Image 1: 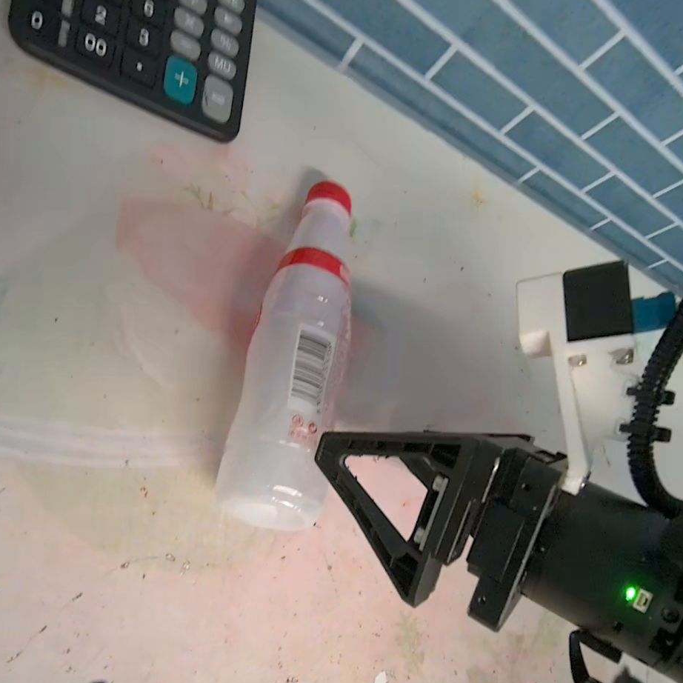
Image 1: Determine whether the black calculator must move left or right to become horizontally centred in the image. right
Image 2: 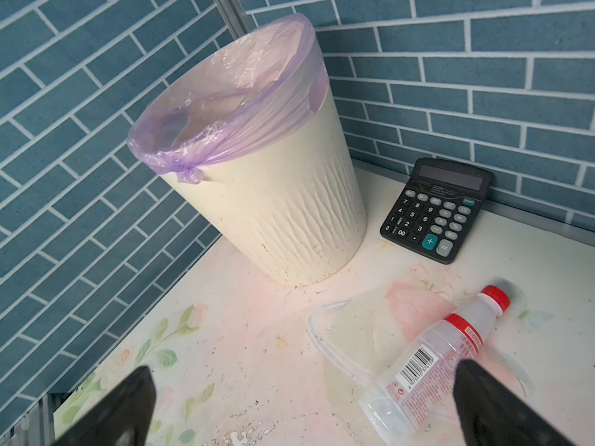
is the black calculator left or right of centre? right
